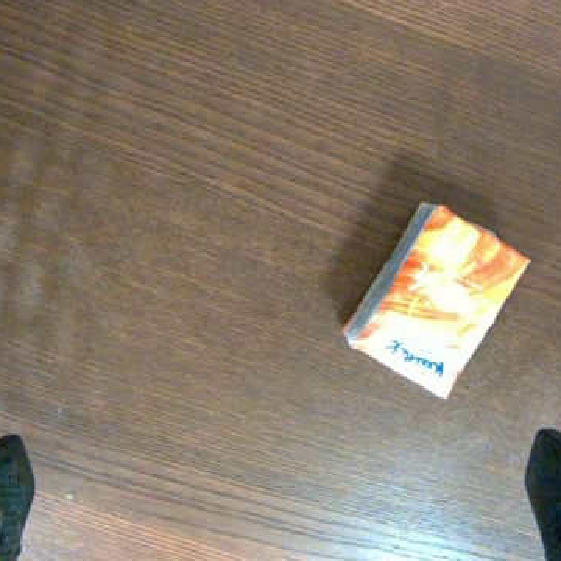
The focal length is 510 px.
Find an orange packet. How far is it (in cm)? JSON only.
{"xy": [423, 320], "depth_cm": 22.2}
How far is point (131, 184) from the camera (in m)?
0.25
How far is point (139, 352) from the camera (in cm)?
25.7
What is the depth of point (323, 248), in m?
0.25
